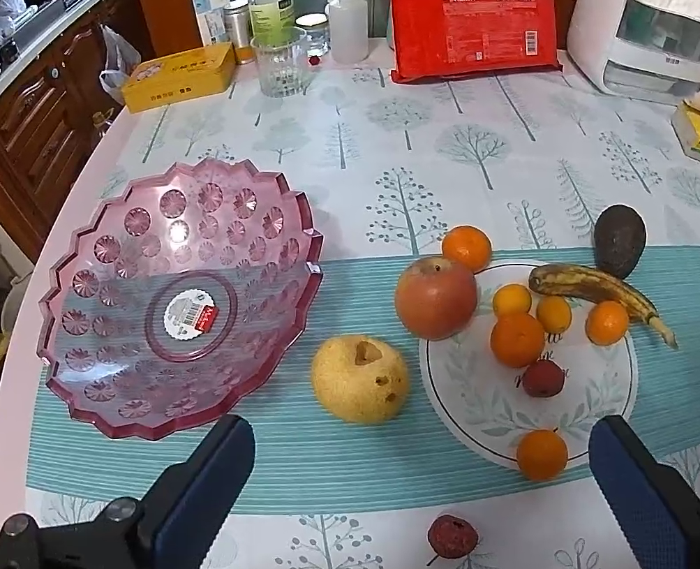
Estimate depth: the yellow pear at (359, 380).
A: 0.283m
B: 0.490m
A
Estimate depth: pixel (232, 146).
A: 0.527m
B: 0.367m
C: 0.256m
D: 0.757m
A
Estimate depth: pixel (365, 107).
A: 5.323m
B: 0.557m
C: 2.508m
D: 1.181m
B
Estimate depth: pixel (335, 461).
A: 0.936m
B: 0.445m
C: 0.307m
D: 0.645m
C
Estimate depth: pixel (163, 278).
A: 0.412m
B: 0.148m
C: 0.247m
A
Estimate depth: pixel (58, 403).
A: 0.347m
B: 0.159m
A
